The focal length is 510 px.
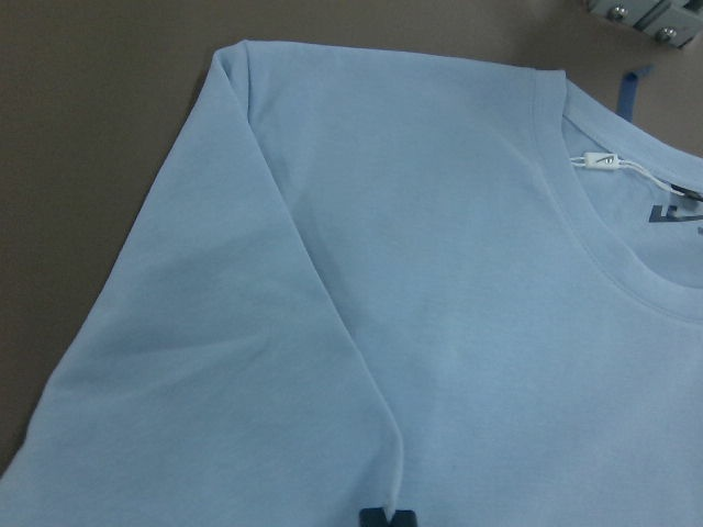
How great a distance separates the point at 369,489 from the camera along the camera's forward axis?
0.638 feet

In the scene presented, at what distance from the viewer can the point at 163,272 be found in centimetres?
19.6

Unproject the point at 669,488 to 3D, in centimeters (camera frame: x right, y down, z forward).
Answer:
(14.2, 9.9, 22.7)

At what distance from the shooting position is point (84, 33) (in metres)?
0.21

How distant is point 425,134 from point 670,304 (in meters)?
0.15

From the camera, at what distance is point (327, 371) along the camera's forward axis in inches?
7.95

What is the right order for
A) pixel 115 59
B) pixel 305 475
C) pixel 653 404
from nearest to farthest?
pixel 305 475
pixel 115 59
pixel 653 404

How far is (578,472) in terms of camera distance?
0.715ft

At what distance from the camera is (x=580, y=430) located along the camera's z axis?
8.79 inches

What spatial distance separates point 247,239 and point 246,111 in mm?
59

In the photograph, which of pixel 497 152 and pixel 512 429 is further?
pixel 497 152

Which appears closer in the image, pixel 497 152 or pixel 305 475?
pixel 305 475

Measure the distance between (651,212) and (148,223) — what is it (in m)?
0.24

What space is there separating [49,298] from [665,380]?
26.7cm

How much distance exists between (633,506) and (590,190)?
0.486ft

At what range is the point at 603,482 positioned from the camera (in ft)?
0.72

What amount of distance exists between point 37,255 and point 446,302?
0.16 m

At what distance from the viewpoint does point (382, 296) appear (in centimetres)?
21.6

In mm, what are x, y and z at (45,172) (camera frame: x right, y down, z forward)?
(-117, -36, 195)

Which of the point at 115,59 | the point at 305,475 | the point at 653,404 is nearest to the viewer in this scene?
the point at 305,475

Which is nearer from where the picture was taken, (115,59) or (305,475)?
(305,475)

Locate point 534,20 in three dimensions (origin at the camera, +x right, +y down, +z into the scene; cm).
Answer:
(9.9, -13.4, 27.8)

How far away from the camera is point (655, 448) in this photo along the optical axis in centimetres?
23.0
